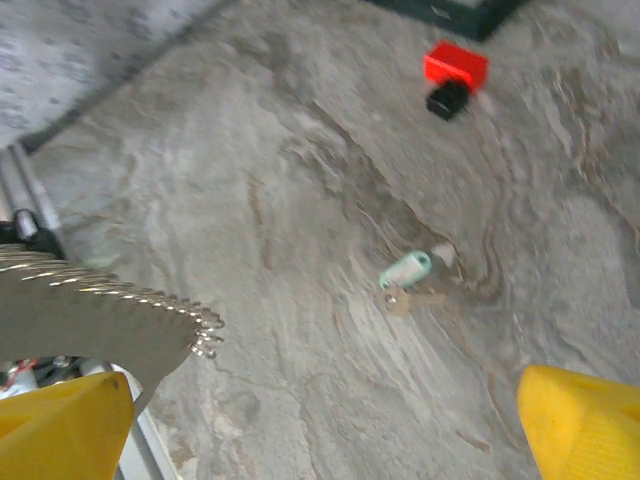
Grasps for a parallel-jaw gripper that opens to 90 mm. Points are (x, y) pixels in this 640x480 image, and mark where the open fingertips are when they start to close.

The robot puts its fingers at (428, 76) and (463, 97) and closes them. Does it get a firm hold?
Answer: No

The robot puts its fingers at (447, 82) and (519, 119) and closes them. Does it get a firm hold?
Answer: No

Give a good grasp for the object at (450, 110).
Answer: [[411, 76], [494, 89]]

